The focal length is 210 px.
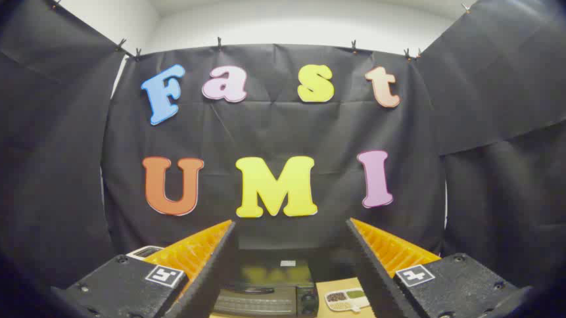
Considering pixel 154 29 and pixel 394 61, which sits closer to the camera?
pixel 394 61

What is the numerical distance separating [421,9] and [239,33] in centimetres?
220.0

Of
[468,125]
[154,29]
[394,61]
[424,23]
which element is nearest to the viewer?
[468,125]

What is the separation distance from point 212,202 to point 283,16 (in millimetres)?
1827

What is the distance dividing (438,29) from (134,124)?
300.0 cm

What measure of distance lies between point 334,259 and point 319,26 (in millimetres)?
1935

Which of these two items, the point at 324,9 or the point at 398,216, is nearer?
the point at 398,216

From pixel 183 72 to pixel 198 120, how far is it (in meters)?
0.362

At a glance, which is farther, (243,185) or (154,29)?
(154,29)

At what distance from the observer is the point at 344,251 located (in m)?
0.837

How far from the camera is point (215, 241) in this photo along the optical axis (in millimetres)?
121

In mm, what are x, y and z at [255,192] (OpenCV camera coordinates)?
(-118, 167, 890)

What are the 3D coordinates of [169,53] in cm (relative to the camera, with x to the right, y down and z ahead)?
(-71.7, -71.8, 100.2)

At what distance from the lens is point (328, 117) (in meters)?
0.968

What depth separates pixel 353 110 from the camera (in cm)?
97.0

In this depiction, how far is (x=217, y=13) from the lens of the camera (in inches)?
60.77

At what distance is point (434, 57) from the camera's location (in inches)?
31.54

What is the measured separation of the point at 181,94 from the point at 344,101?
83.8 centimetres

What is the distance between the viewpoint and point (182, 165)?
892 millimetres

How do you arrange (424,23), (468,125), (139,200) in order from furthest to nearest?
(424,23) → (139,200) → (468,125)

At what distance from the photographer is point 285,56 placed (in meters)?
1.023

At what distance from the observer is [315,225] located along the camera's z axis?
0.864 m

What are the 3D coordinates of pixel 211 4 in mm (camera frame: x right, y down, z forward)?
(-830, -1903, 1587)
